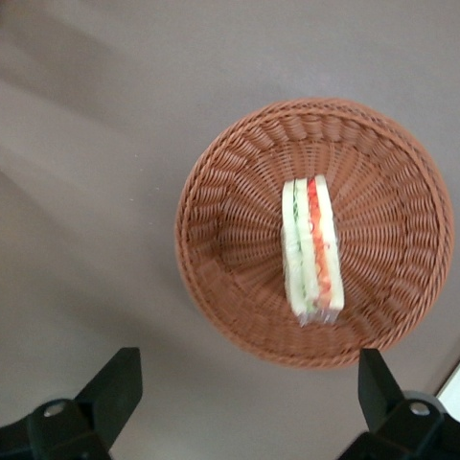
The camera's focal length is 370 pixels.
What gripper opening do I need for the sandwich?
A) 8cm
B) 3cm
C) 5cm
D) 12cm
C
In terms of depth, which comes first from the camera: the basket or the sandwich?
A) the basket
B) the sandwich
B
